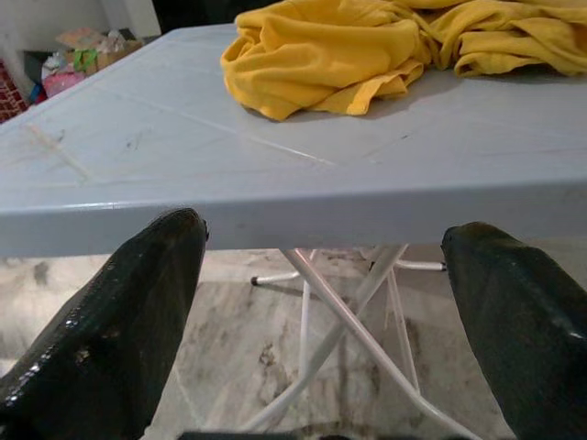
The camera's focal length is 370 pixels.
Tell which is farther away: the spot at 249,38 or the spot at 70,251. Answer: spot at 249,38
What's the camera depth reading for the spot at 181,239? Answer in centimeters. Roughly is fine. Digits only. Answer: 8
Estimate depth: the spot at 427,91. Answer in centimeters. Roughly is fine. Digits only. Answer: 31
I wonder if the spot at 246,19 is further away from the camera than the spot at 549,187. Answer: Yes
Estimate the distance from the camera to the spot at 223,171. Answer in centimeters. Roughly is fine. Digits only. Answer: 25
Between the spot at 246,19 and the spot at 427,91, how far is it? Answer in centimeters. Roughly is fine. Digits only. Answer: 18
